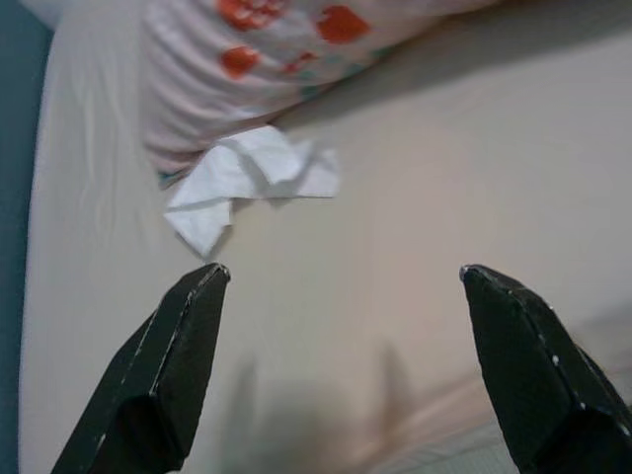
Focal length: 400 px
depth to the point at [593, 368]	2.8 in
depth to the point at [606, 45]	8.5 in
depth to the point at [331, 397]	9.0 in
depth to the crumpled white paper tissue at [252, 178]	11.6 in
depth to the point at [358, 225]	10.0 in
